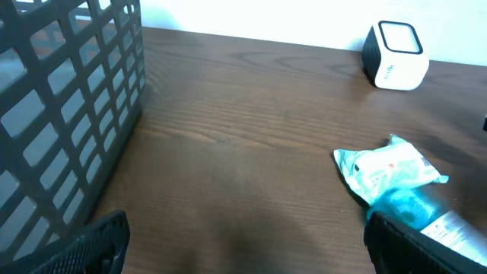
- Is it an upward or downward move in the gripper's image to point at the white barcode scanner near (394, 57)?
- up
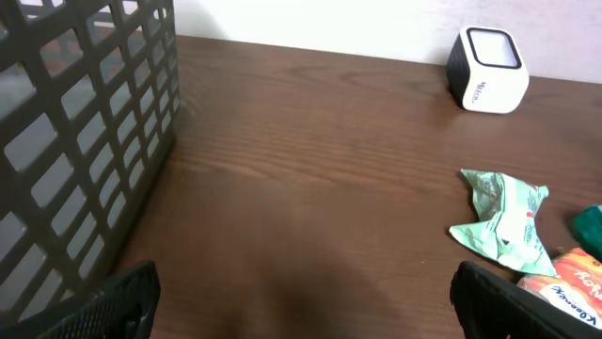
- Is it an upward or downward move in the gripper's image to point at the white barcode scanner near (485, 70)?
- up
